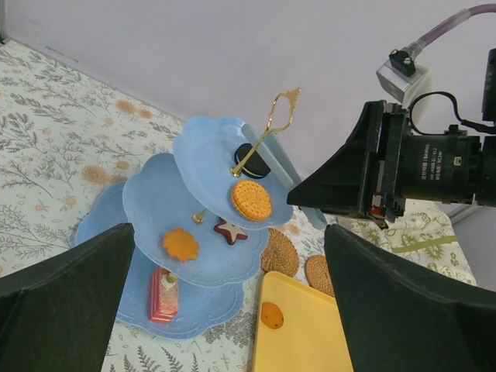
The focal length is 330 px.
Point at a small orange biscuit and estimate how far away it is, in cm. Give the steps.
Pixel: (250, 197)
Edge pixels: (235, 184), (267, 216)
Size in the image = √((267 - 235)² + (216 - 184)²) = 45 px
Actual size ≈ 4.7 cm
Depth = focal length × actual size / size in the image = 330 × 4.7 / 45 = 34.5 cm
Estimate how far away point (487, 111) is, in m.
0.247
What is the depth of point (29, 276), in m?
0.087
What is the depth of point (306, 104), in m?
0.725
